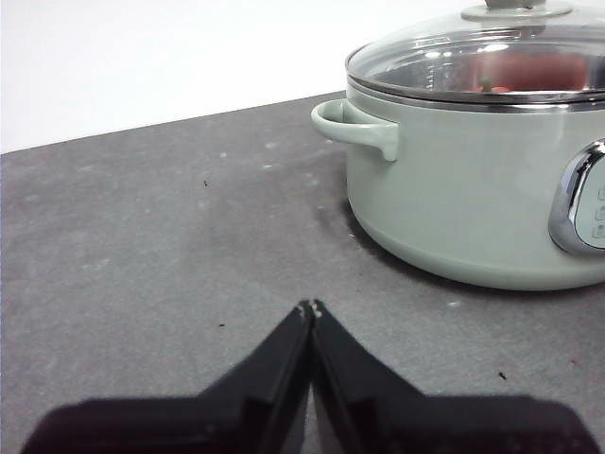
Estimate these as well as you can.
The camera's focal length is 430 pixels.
The estimated depth of the point at (539, 382) from the camera is 244 millimeters.
The estimated depth of the point at (67, 245) from the camera is 427 millimeters.
Measured from the camera, the point at (88, 166) is 604 millimeters away.
Measured point to point, the point at (583, 412) and the point at (88, 166) are 618 millimeters apart.
Of the point at (337, 61) and the point at (237, 315), the camera is closer to the point at (237, 315).
